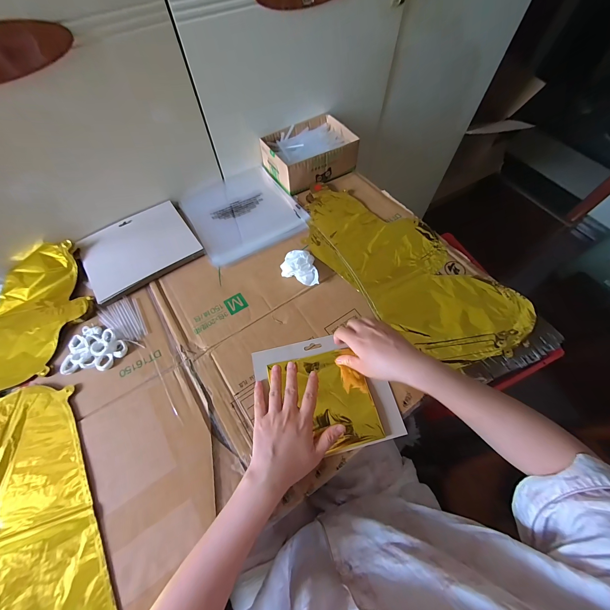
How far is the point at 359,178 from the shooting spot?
2.021 feet

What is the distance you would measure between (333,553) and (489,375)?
0.59 meters

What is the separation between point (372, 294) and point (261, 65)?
0.55m

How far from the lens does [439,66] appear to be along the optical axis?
119.7 cm

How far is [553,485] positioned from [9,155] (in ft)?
2.85

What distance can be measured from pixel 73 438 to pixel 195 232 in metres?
0.38

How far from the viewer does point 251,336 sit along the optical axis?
43.6cm

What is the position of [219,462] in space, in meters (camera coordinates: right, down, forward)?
(-0.115, 0.211, 0.359)

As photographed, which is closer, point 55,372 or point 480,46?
point 55,372

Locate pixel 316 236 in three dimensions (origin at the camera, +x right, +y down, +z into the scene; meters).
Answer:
(0.022, -0.137, 0.537)

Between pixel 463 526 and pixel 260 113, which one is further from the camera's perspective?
pixel 260 113

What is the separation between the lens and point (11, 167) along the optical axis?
0.44 m

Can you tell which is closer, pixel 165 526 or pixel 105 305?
pixel 165 526

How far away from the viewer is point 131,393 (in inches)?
15.69

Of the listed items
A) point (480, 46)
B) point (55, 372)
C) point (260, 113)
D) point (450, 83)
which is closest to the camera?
point (55, 372)

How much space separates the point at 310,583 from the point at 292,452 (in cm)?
13.7

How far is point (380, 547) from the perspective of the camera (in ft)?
1.07

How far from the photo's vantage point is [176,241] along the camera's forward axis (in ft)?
1.71

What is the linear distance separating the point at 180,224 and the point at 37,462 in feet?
1.40

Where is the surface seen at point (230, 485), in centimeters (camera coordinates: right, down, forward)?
(-9.6, 23.4, 34.7)

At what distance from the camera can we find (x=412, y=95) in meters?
1.38

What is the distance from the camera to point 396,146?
5.187 ft

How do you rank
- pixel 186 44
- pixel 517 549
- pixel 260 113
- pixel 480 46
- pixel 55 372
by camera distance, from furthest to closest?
pixel 480 46
pixel 260 113
pixel 186 44
pixel 55 372
pixel 517 549
